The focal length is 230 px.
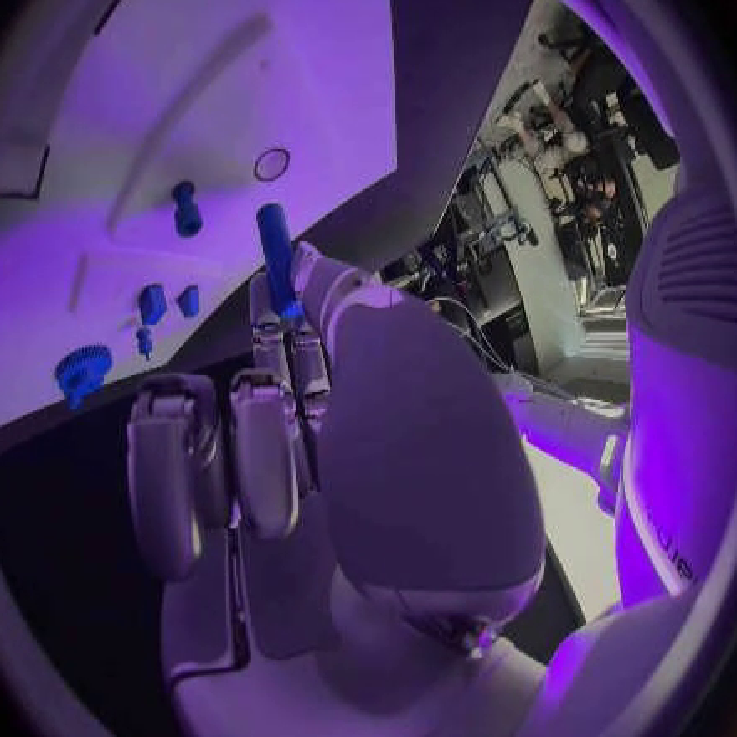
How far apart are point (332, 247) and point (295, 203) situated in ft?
0.460

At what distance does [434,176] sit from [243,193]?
23.4 centimetres

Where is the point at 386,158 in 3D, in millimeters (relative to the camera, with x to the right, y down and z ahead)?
(17, -144, 161)

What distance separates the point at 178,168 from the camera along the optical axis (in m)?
0.062

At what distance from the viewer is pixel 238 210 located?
0.116 metres

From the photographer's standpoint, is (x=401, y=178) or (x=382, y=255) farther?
(x=382, y=255)

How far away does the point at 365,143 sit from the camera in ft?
0.431

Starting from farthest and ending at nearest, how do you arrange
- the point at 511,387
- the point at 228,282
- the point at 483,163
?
1. the point at 483,163
2. the point at 511,387
3. the point at 228,282

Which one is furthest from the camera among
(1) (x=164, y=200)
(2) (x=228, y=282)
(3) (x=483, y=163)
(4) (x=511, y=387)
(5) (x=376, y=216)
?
(3) (x=483, y=163)

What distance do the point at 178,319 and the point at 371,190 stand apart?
0.230 meters

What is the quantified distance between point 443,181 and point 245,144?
27.4cm

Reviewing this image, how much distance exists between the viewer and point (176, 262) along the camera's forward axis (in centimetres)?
11.4

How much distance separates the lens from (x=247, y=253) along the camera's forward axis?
0.566 ft

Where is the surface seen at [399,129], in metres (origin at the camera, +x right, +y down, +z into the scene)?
(0.026, -0.144, 0.133)

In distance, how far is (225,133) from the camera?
65 millimetres

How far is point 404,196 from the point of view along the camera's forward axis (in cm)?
25.5

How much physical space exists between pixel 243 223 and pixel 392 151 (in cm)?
13.0

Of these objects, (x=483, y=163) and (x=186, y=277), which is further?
(x=483, y=163)

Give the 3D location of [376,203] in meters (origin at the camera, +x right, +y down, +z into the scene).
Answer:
(0.011, -0.152, 0.233)

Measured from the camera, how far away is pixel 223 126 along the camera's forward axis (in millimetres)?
62

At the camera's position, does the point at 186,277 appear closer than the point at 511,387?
Yes

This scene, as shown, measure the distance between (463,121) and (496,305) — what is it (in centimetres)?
137.4

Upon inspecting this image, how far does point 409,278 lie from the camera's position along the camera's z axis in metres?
1.500
